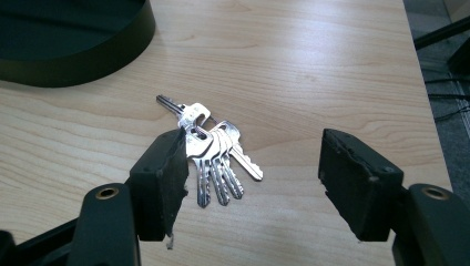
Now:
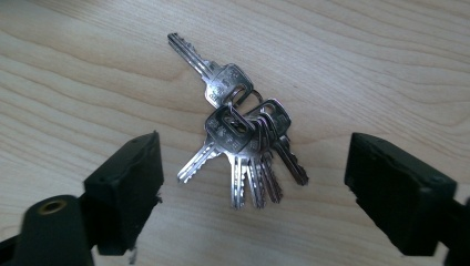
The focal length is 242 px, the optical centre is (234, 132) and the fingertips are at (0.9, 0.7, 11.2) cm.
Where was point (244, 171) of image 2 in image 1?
[207, 171]
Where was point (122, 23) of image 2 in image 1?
[128, 94]
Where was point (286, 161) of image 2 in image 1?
[242, 162]
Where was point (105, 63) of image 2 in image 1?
[111, 114]
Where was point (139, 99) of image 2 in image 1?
[130, 132]
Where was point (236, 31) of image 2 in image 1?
[200, 92]
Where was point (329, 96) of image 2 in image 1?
[266, 120]
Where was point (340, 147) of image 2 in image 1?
[283, 150]
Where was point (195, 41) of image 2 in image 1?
[173, 98]
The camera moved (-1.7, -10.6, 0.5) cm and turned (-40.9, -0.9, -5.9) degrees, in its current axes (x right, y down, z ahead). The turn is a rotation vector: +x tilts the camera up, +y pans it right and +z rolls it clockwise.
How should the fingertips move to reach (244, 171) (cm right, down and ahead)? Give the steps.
In image 1: (207, 171)
Lens distortion: small
Corrected for the turn = (207, 171) rotated by (40.9, 0.9, 5.9) degrees = (213, -21)
Shift in y = -21 − 171 = -192 px
Pixels from centre = -21 − 132 = -153 px
Depth = (focal length × move down − pixels from centre × move ahead) / shift = (242 × (-10.6) − (-153) × 0.5) / (-192) = (-2565.2 − (-76.5)) / (-192) = -2488.7 / (-192) = 13.0 cm
Right of the camera = (x − centre x) × depth / focal length = (244 − 234) × 13.0 / 242 = 0.5 cm
Down from the camera = (y − centre y) × depth / focal length = (171 − 132) × 13.0 / 242 = 2.1 cm
From the fingertips = (right, down, depth) − fingertips = (0.5, 2.1, 13.0) − (0.9, 0.7, 11.2) = (-0.4, 1.4, 1.8) cm
Would closing now pinch that exact spot? no
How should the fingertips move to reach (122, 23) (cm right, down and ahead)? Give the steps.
In image 1: (128, 94)
Lens distortion: small
Corrected for the turn = (128, 94) rotated by (40.9, 0.9, 5.9) degrees = (94, -174)
Shift in y = -174 − 23 = -197 px
Pixels from centre = -174 − 132 = -306 px
Depth = (focal length × move down − pixels from centre × move ahead) / shift = (242 × (-10.6) − (-306) × 0.5) / (-197) = (-2565.2 − (-153)) / (-197) = -2412.2 / (-197) = 12.2 cm
Right of the camera = (x − centre x) × depth / focal length = (122 − 234) × 12.2 / 242 = -5.6 cm
Down from the camera = (y − centre y) × depth / focal length = (23 − 132) × 12.2 / 242 = -5.5 cm
From the fingertips = (right, down, depth) − fingertips = (-5.6, -5.5, 12.2) − (0.9, 0.7, 11.2) = (-6.5, -6.2, 1.0) cm
Would closing now pinch that exact spot? no
